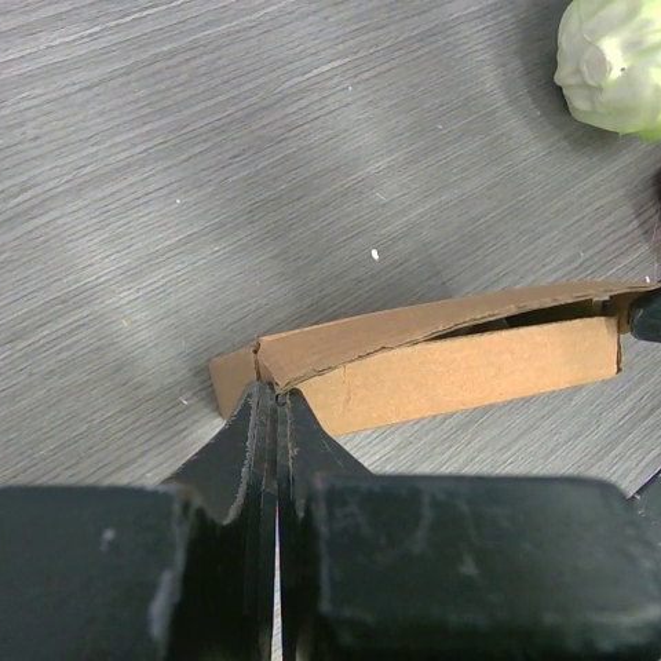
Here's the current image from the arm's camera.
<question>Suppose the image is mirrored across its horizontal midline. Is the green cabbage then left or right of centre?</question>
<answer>right</answer>
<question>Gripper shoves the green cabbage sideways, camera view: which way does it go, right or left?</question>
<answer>right</answer>
